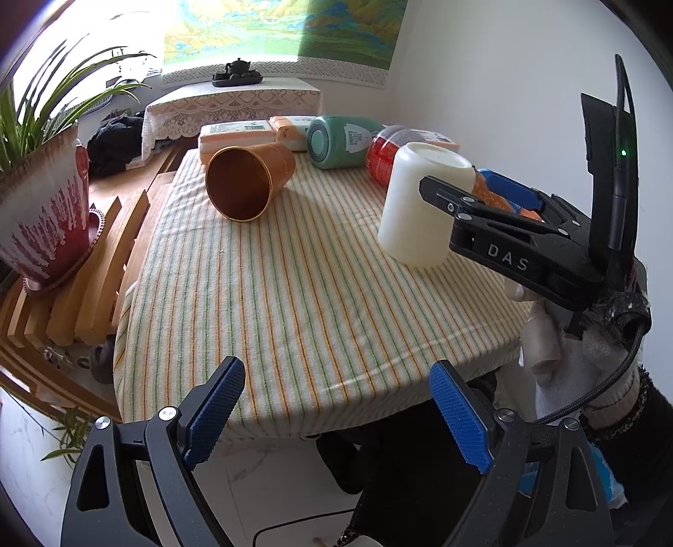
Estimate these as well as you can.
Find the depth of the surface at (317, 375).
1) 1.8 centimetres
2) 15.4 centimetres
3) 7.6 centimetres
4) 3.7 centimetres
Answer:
2
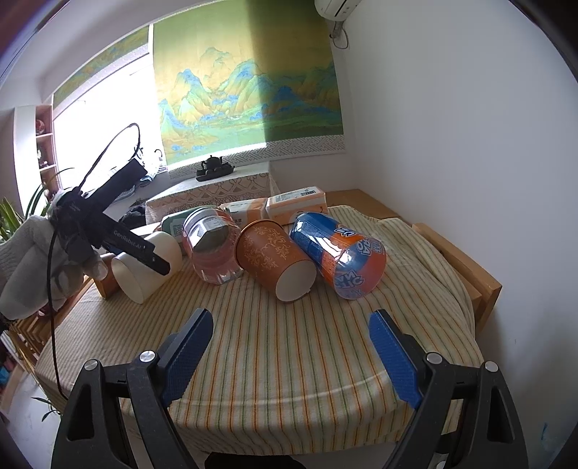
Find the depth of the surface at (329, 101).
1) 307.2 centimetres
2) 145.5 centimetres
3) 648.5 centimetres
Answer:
2
